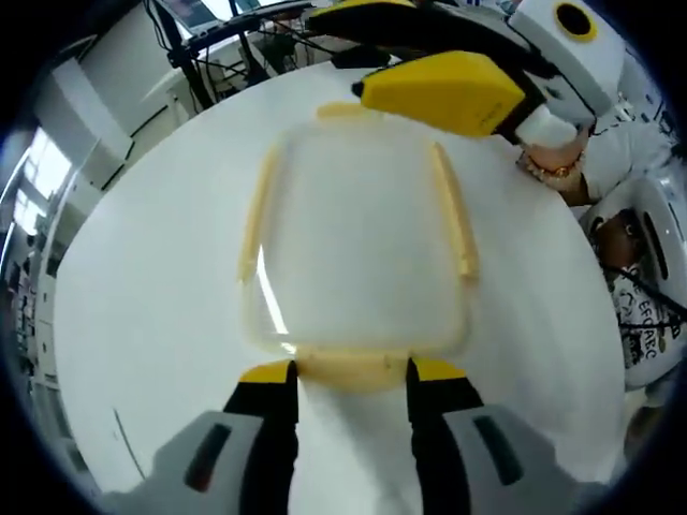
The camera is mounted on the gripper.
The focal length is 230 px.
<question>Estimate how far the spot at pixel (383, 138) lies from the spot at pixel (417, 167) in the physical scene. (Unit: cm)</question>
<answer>~4.7 cm</answer>
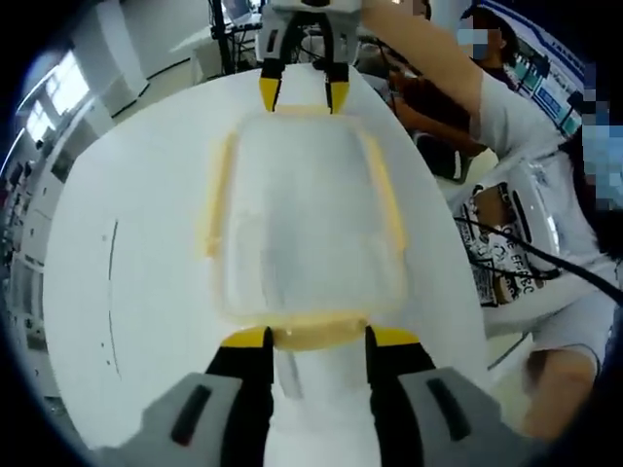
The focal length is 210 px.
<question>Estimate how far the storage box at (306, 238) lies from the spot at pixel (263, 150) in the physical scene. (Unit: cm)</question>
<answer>~16.1 cm</answer>
